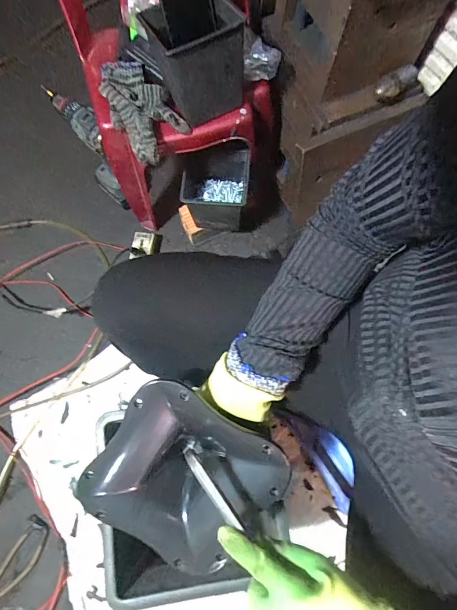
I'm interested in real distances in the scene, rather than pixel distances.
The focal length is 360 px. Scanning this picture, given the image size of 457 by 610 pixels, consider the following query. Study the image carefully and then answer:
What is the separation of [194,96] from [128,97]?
0.122 meters

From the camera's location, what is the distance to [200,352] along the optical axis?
0.458 metres

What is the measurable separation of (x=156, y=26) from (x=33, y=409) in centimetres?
77.0

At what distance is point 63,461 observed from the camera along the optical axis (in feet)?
2.492

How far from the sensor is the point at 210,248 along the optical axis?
34.16 inches

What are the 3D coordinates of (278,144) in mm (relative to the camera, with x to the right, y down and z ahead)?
(102, -329, 736)

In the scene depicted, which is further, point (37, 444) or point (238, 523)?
point (37, 444)

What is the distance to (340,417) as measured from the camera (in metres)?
0.415

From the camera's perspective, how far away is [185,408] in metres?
0.371

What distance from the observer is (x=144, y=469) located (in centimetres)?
39.1

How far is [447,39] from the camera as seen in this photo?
0.586 m

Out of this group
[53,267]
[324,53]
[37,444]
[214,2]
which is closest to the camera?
[214,2]

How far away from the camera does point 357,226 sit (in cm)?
33.5

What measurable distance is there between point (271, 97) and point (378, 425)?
56.2cm

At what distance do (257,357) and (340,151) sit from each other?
1.319ft

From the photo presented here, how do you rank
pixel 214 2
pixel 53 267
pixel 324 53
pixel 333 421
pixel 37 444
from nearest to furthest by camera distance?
pixel 333 421, pixel 214 2, pixel 324 53, pixel 37 444, pixel 53 267

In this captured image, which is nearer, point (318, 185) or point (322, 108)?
point (322, 108)

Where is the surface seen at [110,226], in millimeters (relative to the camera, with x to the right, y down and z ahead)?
(-301, -200, 913)

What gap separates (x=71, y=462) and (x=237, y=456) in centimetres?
53.6

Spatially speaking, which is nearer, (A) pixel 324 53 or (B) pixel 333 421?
(B) pixel 333 421

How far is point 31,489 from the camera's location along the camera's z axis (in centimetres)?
73.8

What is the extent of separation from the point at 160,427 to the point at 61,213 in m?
0.735

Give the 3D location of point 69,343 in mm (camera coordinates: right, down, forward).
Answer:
(-364, 89, 822)
